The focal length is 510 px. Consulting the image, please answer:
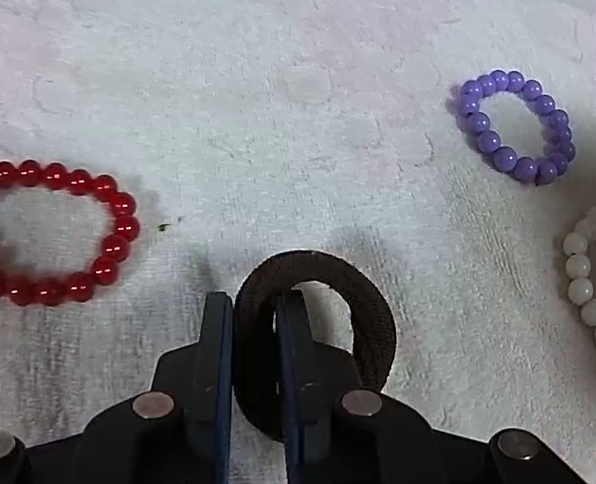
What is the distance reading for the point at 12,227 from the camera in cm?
15.0

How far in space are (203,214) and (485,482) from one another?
4.81 inches

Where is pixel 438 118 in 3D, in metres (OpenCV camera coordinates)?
(0.058, -0.049, 0.198)

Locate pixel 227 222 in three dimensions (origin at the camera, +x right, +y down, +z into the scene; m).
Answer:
(-0.023, -0.006, 0.166)

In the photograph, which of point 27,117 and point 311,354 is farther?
point 27,117

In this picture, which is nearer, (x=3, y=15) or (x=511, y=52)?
(x=3, y=15)

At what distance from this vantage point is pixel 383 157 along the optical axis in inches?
7.32

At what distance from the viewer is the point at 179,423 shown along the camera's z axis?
0.080 metres

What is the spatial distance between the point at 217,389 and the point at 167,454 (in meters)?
0.015

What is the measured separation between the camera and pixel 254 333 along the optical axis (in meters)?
0.121

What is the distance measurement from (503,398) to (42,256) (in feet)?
0.501

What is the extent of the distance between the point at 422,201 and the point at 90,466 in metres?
0.144

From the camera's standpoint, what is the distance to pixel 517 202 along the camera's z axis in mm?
184

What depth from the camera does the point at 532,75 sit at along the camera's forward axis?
21.8 centimetres

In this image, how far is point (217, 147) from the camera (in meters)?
0.179

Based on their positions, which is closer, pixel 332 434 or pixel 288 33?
pixel 332 434

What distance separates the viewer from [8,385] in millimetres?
126

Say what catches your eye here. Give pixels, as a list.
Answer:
- dark brown ring (359,312)
- red bead bracelet (41,233)
